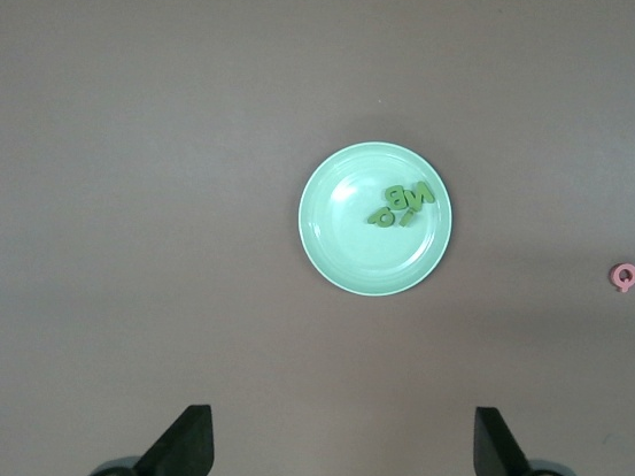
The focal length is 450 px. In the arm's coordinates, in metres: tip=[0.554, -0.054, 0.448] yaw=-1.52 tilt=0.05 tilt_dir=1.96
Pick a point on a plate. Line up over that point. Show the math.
Plate: pixel (361, 246)
Where the gripper would land: (378, 275)
Offset right in the image ≈ -0.023 m
Offset up in the image ≈ 0.039 m
Image right, in the arm's axes = (cos(yaw), sin(yaw)) = (cos(-1.52), sin(-1.52)) = (0.051, -0.999)
Image up, in the arm's axes = (-sin(yaw), cos(yaw)) = (0.999, 0.051)
Move = offset right × image right + offset up × image up = -0.023 × (0.051, -0.999) + 0.039 × (0.999, 0.051) = (0.038, 0.025) m
New position = tip + move = (0.554, -0.054) + (0.038, 0.025) = (0.592, -0.029) m
Distance to move = √(0.038² + 0.025²) = 0.045 m
Lined up before moving (within 0.02 m)? 0.045 ≥ 0.02, so no
